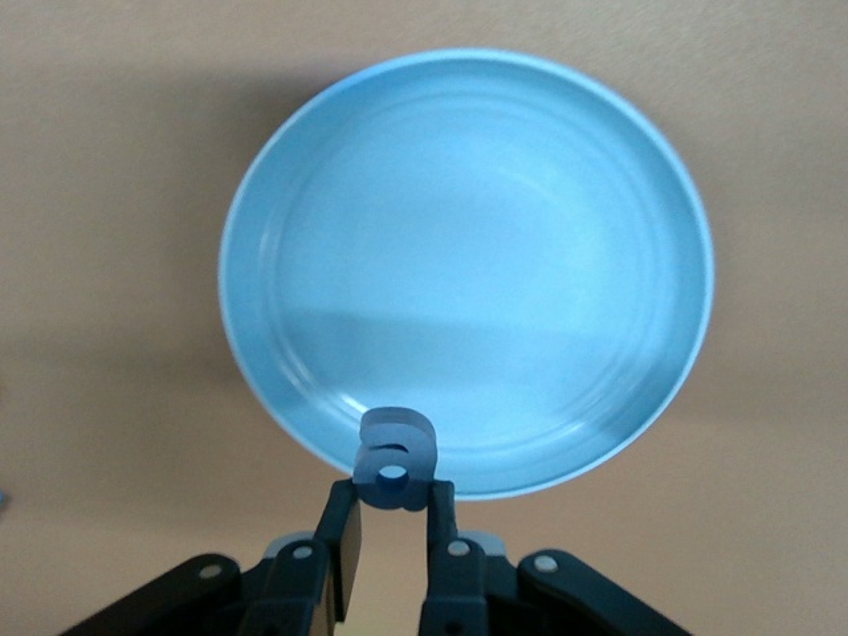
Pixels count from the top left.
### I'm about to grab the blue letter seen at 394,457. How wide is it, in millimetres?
23 millimetres.

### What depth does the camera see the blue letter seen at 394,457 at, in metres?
0.148 metres.

